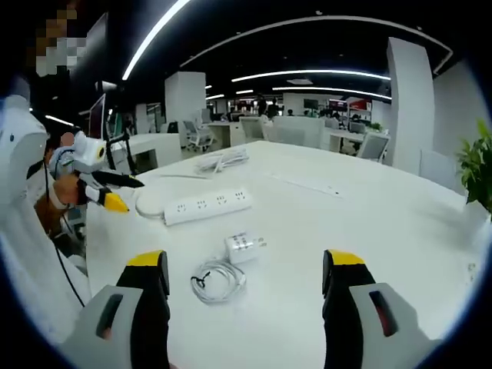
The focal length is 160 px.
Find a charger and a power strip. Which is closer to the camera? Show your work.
Charger: at (243, 247), depth ≈ 22.4 cm
Power strip: at (206, 207), depth ≈ 34.5 cm
Comparison: 22.4 < 34.5
Closer to the camera: charger
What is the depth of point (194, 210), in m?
0.335
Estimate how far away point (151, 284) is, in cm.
6.3
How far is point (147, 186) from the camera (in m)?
0.517
